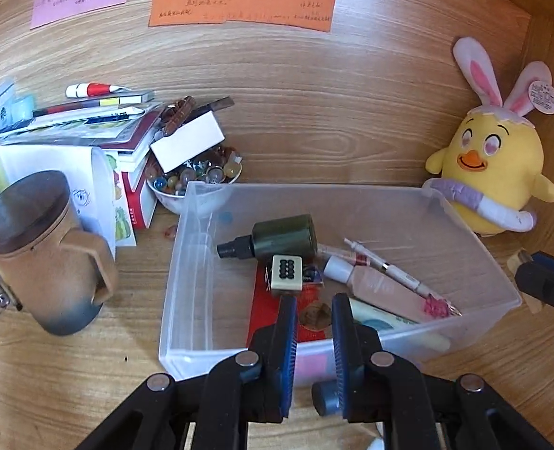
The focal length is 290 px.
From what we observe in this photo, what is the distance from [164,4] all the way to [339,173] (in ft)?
1.08

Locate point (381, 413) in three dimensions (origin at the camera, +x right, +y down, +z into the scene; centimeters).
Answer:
(2.6, 5.0, 6.2)

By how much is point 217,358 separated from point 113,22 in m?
0.36

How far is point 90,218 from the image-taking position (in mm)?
218

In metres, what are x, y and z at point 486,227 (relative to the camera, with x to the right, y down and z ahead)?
(0.265, 0.002, 0.301)

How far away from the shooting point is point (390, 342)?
15.3cm

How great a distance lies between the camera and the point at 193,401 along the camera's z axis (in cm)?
7.1

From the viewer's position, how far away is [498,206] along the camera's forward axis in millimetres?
264

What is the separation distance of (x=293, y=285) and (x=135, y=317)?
0.14 meters

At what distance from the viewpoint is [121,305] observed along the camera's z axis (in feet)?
0.77

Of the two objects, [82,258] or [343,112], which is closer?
[82,258]

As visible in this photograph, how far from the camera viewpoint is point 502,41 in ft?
0.90

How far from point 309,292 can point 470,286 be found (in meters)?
0.16

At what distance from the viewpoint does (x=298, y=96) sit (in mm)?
335

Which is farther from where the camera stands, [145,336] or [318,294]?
[318,294]

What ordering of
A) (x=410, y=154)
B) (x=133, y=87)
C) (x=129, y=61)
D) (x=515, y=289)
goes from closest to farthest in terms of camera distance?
(x=515, y=289), (x=129, y=61), (x=133, y=87), (x=410, y=154)

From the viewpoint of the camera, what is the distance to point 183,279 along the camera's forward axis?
0.19 metres

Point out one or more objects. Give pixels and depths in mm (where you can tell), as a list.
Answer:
- dark green bottle (286, 236): 250 mm
- clear plastic bin (202, 227)
- brown lidded mug (46, 255)
- mahjong tile (286, 273): 232 mm
- yellow plush chick (492, 170): 276 mm
